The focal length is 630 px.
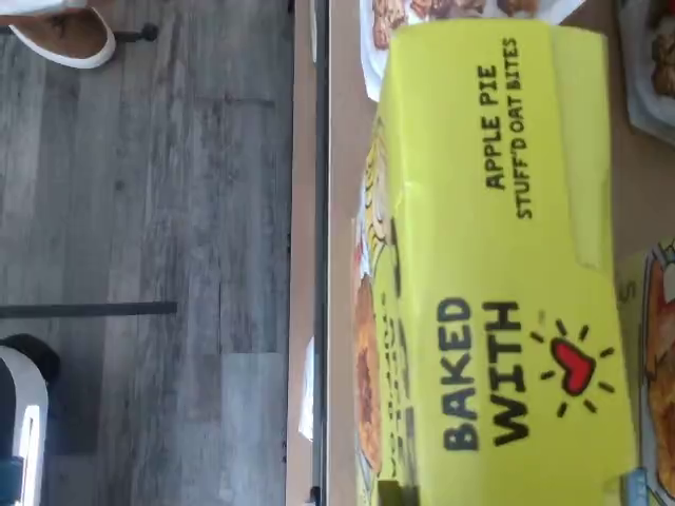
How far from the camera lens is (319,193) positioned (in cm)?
32.6

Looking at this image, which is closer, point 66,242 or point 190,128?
point 66,242

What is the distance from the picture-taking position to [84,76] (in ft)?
3.472

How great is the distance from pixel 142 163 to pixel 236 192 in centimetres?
15.6

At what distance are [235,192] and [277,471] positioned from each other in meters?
0.444

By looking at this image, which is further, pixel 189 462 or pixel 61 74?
pixel 61 74

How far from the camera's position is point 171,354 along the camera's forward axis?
0.971 m

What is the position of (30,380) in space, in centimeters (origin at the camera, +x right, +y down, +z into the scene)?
(-33.3, 12.1, 67.4)

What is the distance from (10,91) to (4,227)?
0.759ft

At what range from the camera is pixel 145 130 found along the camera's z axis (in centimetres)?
104.8

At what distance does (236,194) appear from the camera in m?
1.042

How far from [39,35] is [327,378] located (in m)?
0.976

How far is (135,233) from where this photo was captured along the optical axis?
1007 millimetres

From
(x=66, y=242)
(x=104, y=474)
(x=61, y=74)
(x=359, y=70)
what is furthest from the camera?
(x=61, y=74)

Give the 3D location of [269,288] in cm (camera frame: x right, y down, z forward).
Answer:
(-12.3, 3.8, 101.3)

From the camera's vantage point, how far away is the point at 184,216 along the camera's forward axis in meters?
1.023

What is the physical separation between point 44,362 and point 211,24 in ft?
2.059

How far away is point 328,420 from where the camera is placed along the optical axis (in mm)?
269

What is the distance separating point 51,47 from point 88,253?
339mm

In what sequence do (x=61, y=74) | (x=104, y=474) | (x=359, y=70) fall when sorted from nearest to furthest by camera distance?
1. (x=359, y=70)
2. (x=104, y=474)
3. (x=61, y=74)

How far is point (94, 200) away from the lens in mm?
1011

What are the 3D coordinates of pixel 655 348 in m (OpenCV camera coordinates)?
(0.120, 0.033, 0.249)

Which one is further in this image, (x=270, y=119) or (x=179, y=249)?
(x=270, y=119)
